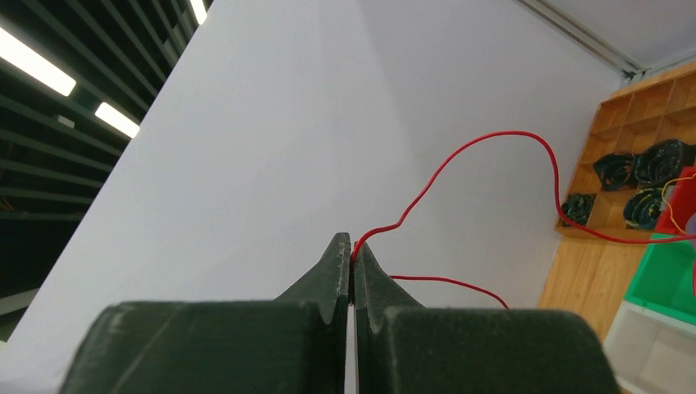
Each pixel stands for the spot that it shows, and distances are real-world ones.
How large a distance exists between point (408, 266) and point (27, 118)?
242.2cm

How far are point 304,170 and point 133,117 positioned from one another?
97.34 inches

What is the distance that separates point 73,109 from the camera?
2.198 meters

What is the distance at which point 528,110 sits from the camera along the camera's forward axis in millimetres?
850

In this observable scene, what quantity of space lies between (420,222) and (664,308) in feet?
1.368

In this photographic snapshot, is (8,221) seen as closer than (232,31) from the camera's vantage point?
No

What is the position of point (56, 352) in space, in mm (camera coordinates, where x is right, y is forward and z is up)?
(-510, 600, -260)

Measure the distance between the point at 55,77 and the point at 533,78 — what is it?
8.126ft

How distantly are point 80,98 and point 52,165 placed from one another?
468 millimetres

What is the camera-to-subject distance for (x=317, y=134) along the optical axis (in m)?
0.731

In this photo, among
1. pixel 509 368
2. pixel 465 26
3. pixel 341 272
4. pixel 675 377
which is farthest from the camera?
pixel 465 26

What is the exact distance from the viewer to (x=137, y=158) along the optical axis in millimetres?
652

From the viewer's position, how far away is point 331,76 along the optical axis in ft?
2.447

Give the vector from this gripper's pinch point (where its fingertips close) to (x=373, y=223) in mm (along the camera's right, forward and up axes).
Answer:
(40, 596, -30)

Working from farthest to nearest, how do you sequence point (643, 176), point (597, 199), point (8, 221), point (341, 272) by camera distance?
1. point (8, 221)
2. point (597, 199)
3. point (643, 176)
4. point (341, 272)

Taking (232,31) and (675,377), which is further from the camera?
(232,31)

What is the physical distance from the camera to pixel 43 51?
2000 mm

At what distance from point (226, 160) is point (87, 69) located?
87.48 inches

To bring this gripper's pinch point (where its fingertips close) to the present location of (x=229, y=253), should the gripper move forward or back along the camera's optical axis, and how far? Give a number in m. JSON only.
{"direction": "forward", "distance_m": 0.527}

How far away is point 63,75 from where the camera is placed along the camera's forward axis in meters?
2.050

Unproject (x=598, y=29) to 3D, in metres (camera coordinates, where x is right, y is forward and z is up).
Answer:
(0.598, 0.857, 0.418)

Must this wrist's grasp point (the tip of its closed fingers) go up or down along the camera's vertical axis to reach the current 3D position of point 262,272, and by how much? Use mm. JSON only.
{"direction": "down", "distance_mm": 122}

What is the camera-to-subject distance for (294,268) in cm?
70.2

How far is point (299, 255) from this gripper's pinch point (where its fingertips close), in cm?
57.4

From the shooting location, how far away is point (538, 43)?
2.852 ft

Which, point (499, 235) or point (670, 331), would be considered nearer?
point (670, 331)

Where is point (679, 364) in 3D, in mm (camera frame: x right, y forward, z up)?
(487, 526, -245)
